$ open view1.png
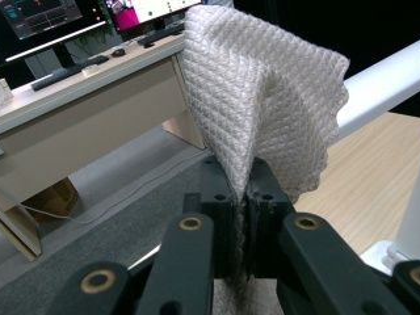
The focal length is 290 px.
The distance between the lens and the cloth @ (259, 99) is 9.0 centimetres.
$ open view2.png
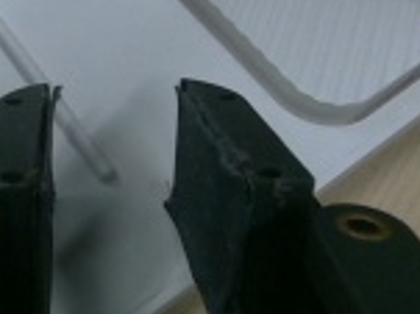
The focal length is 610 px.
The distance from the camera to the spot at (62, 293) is 10.6 centimetres.
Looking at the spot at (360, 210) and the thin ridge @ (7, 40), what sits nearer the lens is the spot at (360, 210).
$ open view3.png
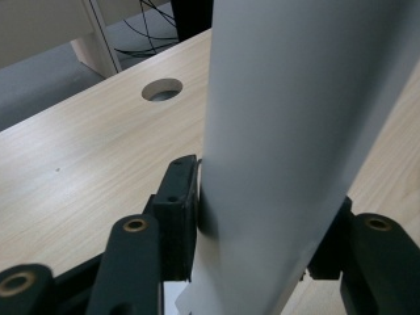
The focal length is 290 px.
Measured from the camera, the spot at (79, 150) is 28.2 centimetres away.
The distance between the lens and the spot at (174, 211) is 7.2 centimetres.
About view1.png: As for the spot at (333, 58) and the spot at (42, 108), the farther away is the spot at (42, 108).
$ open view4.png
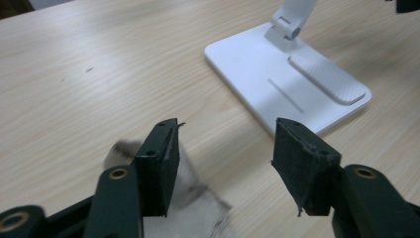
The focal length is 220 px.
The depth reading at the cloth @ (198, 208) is 17.5 centimetres.
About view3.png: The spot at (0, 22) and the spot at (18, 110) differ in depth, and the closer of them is the spot at (0, 22).
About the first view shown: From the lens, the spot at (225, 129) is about 9.4 centimetres away.
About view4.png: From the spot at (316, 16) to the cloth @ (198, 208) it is 35.9 centimetres.
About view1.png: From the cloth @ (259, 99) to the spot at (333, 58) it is 3.6 centimetres.
